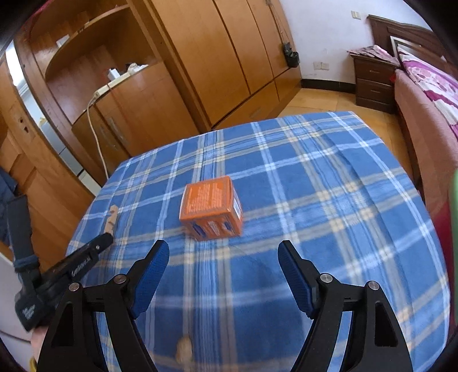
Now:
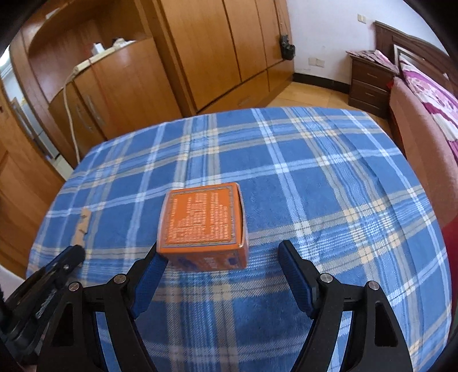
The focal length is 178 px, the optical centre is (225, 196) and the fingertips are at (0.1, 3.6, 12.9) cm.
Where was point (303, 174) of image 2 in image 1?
[287, 169]
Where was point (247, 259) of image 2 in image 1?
[240, 227]
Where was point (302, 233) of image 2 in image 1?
[282, 210]
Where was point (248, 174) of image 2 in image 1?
[245, 173]
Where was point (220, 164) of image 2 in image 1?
[225, 168]
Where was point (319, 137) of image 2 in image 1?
[303, 139]
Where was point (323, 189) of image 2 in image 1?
[301, 178]
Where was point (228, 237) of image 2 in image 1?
[221, 206]
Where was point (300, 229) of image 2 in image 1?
[281, 207]
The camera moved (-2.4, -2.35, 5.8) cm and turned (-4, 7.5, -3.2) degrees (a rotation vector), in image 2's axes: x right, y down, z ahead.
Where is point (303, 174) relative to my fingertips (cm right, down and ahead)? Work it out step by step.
Same point in image 1: (287, 169)
Lens distortion: small
Without the rotation = (287, 169) rotated by (4, -7.5, 3.2) degrees = (264, 160)
Disparity in x = 264 - 303 = -39 px
Pixels from centre = 264 - 225 = 39 px
Depth = (focal length * move right - pixels from centre * move ahead) / disparity = (178 * (-2.4) - 39 * 5.8) / (-39) = (-427.2 - 226.2) / (-39) = -653.4 / (-39) = 16.8 cm
Right of the camera ~ 8.0 cm
Down from the camera ~ -2.2 cm
Offset = (right, down, depth) - fingertips = (8.0, -2.2, 16.8) - (0.1, 3.6, 12.9) = (7.9, -5.8, 3.9) cm
If I closed now, would that point be between the fingertips? no
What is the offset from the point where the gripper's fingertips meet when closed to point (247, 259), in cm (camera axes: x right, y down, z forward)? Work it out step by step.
Same point in image 1: (240, 227)
Lens distortion: small
Without the rotation = (240, 227) rotated by (4, -7.5, 3.2) degrees = (215, 214)
Disparity in y = 214 - 259 = -45 px
Pixels from centre = 214 - 196 = 18 px
Depth = (focal length * move down - pixels from centre * move ahead) / disparity = (178 * (-2.35) - 18 * 5.8) / (-45) = (-418.3 - 104.4) / (-45) = -522.7 / (-45) = 11.6 cm
Right of the camera ~ 1.5 cm
Down from the camera ~ 4.3 cm
Offset = (right, down, depth) - fingertips = (1.5, 4.3, 11.6) - (0.1, 3.6, 12.9) = (1.4, 0.7, -1.3) cm
If I closed now, would that point be between the fingertips? yes
